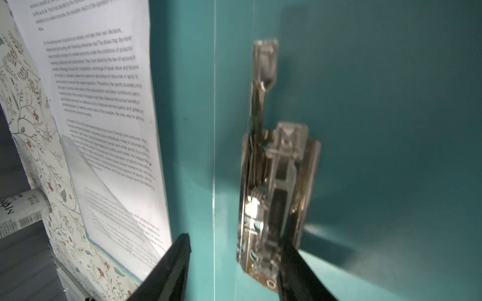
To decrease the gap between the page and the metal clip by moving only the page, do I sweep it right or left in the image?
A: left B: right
B

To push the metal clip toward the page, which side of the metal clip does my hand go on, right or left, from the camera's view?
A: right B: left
A

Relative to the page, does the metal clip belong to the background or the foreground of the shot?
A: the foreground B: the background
A

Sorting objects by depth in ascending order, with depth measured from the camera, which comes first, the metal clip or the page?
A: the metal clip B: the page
A

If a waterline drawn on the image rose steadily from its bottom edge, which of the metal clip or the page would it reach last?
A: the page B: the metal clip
A

